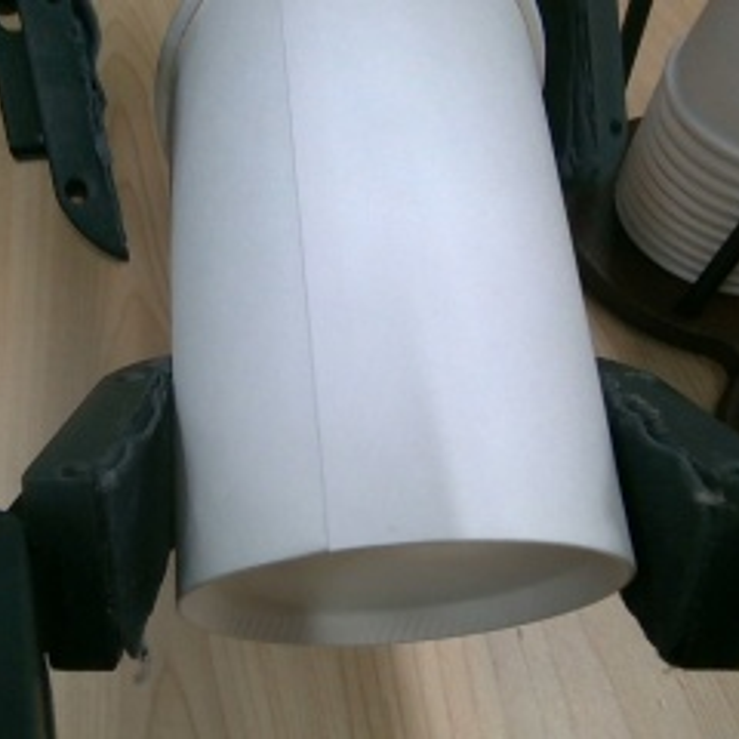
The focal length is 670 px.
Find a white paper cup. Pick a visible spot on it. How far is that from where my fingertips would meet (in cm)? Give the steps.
Where the fingertips would meet: at (371, 408), depth ≈ 11.2 cm
White paper cup: at (404, 515), depth ≈ 6.4 cm
Ahead = object depth - fingertip depth = 6.4 - 11.2 = -4.8 cm
Right of the fingertips ≈ -0.1 cm
Down from the fingertips ≈ 0.7 cm
Distance = √(ahead² + right² + down²) = √((-4.8)² + (-0.1)² + 0.7²) = 4.9 cm
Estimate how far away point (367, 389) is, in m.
0.068
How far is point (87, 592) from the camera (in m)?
0.067
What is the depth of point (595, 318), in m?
0.226
